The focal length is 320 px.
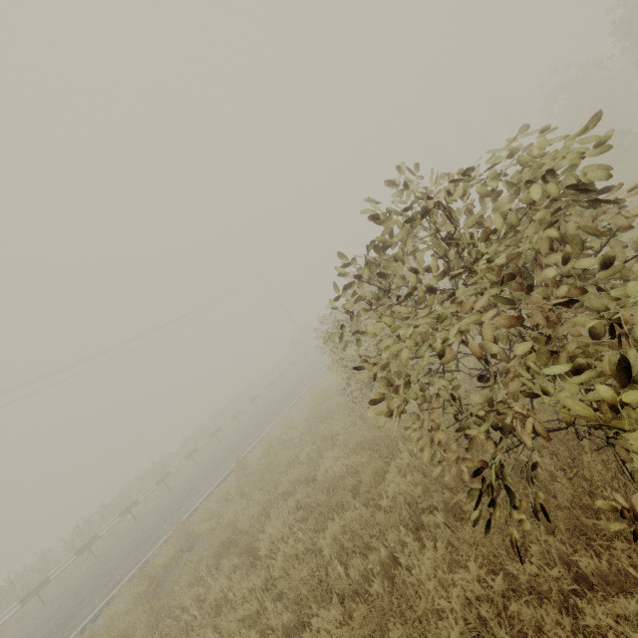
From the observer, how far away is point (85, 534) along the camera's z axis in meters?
16.2

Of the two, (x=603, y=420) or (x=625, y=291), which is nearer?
(x=603, y=420)

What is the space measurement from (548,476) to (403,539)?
6.30 feet

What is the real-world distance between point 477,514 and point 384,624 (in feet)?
6.36

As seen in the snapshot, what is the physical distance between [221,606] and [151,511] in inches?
486

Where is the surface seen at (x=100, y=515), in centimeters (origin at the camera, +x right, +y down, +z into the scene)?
(-1167, 1050, 1702)

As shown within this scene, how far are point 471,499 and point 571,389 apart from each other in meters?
1.06

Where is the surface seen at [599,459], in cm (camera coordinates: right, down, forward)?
(259, 129, 295)

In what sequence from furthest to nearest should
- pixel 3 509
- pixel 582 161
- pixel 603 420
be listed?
1. pixel 3 509
2. pixel 582 161
3. pixel 603 420

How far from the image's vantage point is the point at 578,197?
8.17 feet

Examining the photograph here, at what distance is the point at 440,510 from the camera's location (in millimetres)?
4168

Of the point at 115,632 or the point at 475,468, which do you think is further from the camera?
the point at 115,632

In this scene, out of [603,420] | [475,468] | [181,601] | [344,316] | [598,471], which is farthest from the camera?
[344,316]

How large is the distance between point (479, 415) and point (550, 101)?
34.0 meters

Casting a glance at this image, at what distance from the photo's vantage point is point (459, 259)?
327 cm

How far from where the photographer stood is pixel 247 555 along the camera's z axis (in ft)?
20.3

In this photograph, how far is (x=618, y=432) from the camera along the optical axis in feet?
5.84

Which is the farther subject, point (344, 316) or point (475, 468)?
point (344, 316)

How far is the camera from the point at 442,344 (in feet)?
6.84

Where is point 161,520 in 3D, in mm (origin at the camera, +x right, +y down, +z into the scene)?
(-6022, 7742, 12234)

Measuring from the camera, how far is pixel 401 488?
457 centimetres
